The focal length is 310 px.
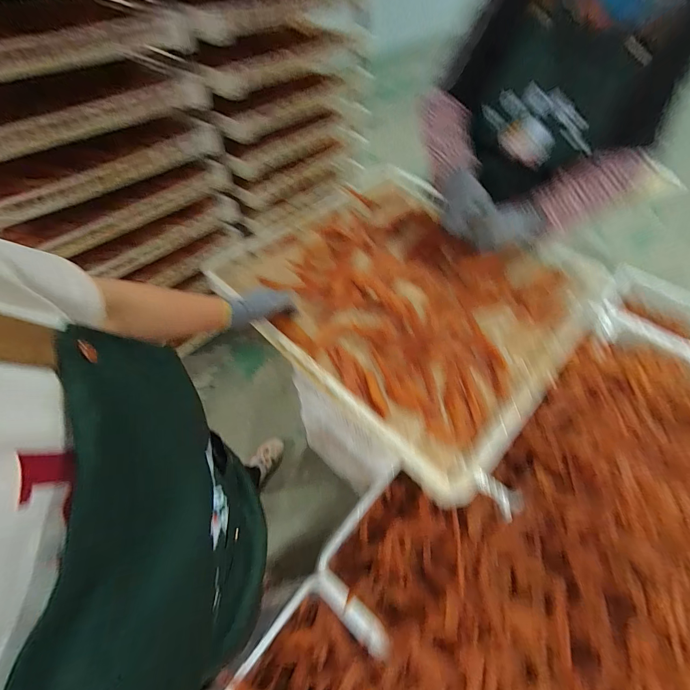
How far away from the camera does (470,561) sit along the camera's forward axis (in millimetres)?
860

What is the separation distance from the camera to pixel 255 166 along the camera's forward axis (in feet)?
3.816

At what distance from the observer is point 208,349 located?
5.112ft

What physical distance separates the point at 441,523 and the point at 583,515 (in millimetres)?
421

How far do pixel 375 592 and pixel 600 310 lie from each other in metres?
1.422

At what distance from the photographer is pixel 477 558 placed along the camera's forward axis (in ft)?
2.849

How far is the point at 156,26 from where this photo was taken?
795mm

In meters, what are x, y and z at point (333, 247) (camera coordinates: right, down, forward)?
(-0.032, -0.263, 0.844)

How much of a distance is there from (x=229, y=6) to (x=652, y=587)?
1.891 meters

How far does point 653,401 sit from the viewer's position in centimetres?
113.0

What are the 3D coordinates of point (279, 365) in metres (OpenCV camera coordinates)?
(-0.319, 0.098, 1.516)

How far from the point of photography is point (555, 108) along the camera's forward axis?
2.124ft

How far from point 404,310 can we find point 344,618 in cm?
82.8

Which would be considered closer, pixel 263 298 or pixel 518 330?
pixel 263 298

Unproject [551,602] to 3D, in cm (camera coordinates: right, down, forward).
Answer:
(54.2, 67.5, 83.1)

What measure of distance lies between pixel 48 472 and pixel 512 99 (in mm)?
922

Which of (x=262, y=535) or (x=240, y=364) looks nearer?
(x=262, y=535)

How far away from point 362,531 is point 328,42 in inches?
70.46

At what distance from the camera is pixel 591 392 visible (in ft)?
3.797

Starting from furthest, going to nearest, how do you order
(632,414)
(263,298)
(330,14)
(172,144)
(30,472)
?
(330,14), (632,414), (172,144), (263,298), (30,472)

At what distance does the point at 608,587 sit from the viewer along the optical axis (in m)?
0.821

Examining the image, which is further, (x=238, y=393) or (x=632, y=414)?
(x=238, y=393)

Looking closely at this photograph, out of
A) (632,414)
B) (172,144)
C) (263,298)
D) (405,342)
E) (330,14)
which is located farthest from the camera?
(330,14)
